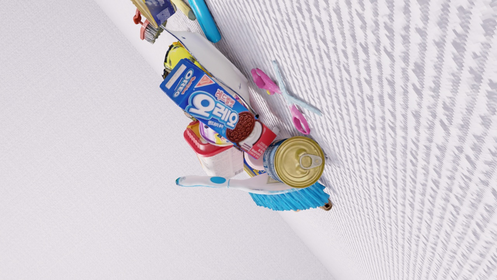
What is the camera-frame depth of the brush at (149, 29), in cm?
82.3
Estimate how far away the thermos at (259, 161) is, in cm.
71.9
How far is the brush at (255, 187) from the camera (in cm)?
71.7
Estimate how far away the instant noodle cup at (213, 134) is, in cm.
68.3
